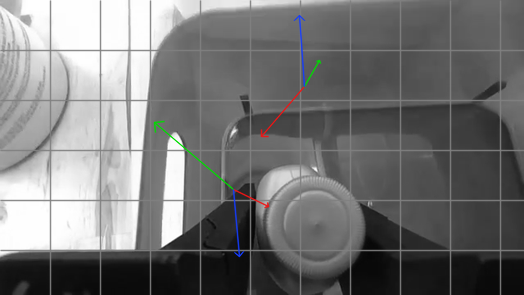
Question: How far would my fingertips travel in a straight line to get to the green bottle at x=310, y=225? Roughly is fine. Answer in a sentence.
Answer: Measured at the fingertips, my distance to the green bottle at x=310, y=225 is 5 centimeters.

